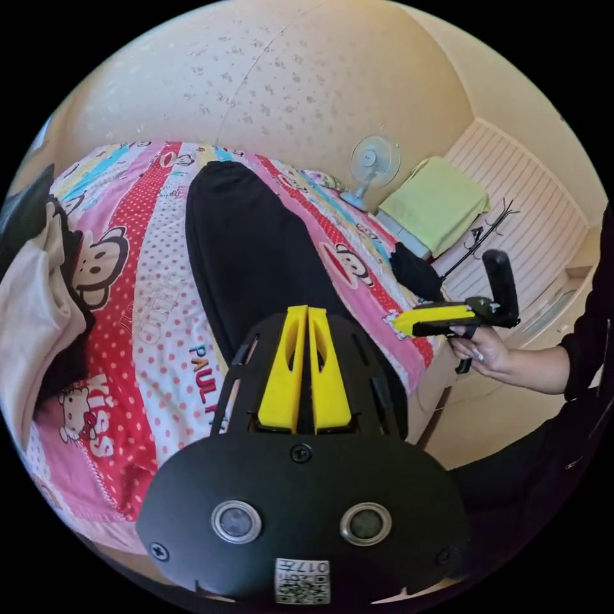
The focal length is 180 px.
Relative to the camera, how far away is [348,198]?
4.009ft

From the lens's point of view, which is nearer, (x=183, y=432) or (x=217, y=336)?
(x=183, y=432)

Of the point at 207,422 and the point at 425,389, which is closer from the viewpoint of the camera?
the point at 207,422

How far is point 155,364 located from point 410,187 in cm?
262.8

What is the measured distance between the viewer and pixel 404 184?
173.0 cm

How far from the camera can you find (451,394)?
127.5cm

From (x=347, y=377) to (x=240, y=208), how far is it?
18.86 inches

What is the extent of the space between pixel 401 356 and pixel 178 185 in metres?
0.790

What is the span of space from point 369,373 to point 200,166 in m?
0.912

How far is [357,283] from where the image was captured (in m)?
0.526

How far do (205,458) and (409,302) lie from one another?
0.720 meters

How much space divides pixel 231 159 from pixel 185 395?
3.731ft

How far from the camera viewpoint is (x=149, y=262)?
0.755 feet

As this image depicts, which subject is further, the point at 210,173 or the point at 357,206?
the point at 357,206

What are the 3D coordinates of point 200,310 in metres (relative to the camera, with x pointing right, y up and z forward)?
(-0.159, 0.005, 0.237)

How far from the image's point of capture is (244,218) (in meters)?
0.383

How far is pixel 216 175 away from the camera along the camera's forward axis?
0.458 metres

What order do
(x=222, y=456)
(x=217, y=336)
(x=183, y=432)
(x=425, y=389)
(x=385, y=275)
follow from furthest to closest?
(x=425, y=389) > (x=385, y=275) > (x=217, y=336) > (x=183, y=432) > (x=222, y=456)

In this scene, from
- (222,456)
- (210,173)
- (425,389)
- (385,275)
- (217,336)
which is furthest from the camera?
(425,389)

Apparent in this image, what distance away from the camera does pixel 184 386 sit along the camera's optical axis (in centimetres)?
17.1

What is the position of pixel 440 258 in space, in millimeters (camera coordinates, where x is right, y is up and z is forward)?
(1722, 731, 1950)

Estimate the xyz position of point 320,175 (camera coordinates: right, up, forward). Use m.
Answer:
(0.083, 1.088, 1.188)

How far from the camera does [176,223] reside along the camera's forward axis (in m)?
0.304
